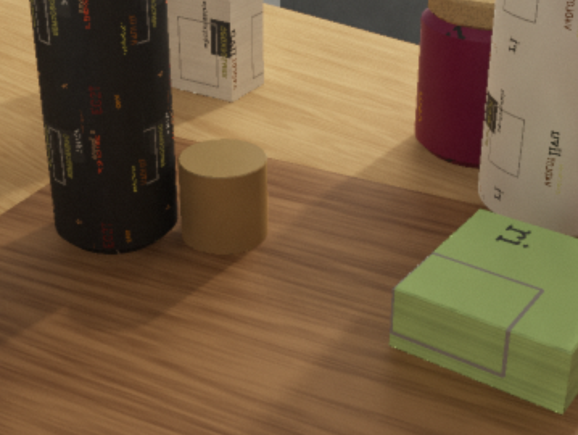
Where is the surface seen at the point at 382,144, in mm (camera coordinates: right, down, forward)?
(55, -43, 602)

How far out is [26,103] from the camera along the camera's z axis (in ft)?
2.142

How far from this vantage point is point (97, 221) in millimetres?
476

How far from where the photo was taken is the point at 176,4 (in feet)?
2.113

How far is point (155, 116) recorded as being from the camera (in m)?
0.464

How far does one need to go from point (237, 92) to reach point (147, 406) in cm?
30.2

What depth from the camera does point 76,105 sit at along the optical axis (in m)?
0.449

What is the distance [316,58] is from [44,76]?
305 mm

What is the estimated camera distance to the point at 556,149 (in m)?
0.476

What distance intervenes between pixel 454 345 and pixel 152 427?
12.1 cm

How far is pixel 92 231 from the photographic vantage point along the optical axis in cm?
47.9

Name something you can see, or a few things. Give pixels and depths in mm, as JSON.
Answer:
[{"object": "jar", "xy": [105, 81], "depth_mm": 442}]

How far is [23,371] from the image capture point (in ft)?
1.360

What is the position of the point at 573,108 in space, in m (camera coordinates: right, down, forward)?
(0.130, -0.049, 0.464)
